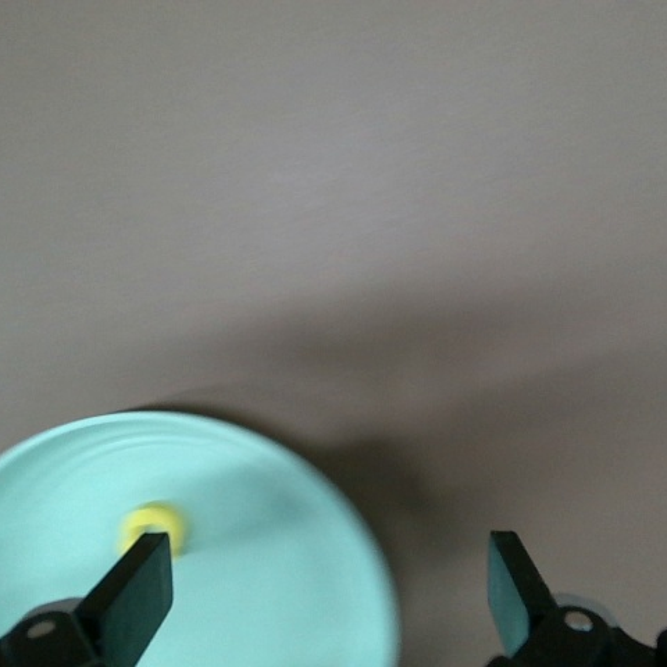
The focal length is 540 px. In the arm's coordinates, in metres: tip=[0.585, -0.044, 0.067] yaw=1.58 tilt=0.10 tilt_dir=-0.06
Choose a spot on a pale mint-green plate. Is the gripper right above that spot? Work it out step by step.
Pale mint-green plate: at (43, 528)
Spot straight below the gripper: (343, 448)
Error right in the picture ≈ -0.134 m
Error up in the picture ≈ -0.032 m
Picture right, in the arm's axes = (cos(yaw), sin(yaw)) = (cos(1.58), sin(1.58)) = (-0.009, 1.000)
Picture up, in the arm's axes = (-sin(yaw), cos(yaw)) = (-1.000, -0.009)
Move = error right · picture right + error up · picture up = -0.134 · (-0.009, 1.000) + (-0.032) · (-1.000, -0.009) = (0.033, -0.134) m
Target = tip + move = (0.585, -0.044) + (0.033, -0.134) = (0.618, -0.178) m
Distance to move = √(0.033² + (-0.134)²) = 0.138 m
Lined up (within 0.02 m)? 0.138 ≥ 0.02, so no
